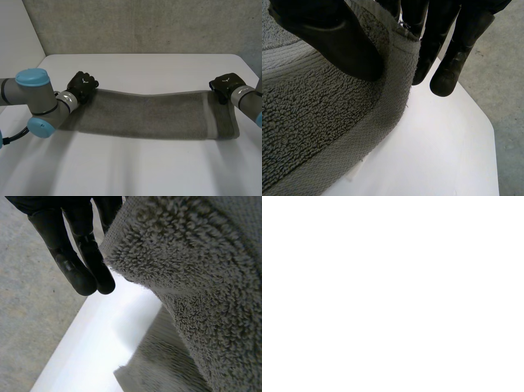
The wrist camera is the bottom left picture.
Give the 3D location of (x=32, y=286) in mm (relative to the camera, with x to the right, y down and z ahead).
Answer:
(-291, -25, 469)

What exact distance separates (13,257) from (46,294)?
0.133 metres

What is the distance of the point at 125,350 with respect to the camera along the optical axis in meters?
0.218

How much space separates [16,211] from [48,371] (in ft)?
1.483

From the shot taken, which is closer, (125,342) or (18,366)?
(125,342)

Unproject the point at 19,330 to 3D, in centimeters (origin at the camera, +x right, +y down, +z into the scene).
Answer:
(-32.1, 10.1, 45.6)

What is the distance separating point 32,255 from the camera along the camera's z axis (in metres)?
0.466

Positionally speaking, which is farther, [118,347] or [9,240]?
[9,240]

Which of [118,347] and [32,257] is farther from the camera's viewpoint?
[32,257]

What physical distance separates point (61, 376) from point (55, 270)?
12.27 inches

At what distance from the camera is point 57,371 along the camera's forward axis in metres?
0.373

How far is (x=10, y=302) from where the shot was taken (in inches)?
17.49

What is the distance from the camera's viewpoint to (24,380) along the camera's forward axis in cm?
46.5

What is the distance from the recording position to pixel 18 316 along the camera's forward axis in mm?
454

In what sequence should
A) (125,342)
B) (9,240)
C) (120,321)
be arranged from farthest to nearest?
(9,240) > (120,321) > (125,342)

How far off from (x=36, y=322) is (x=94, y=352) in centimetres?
29.3

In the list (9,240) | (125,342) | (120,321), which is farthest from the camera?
(9,240)

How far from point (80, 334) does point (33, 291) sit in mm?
211

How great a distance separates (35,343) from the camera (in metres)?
0.477

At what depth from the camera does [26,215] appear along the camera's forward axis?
456mm

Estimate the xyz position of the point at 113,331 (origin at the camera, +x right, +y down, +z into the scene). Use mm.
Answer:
(-31, 62, 273)

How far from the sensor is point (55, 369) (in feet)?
1.278

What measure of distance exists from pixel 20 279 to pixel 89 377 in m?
0.368
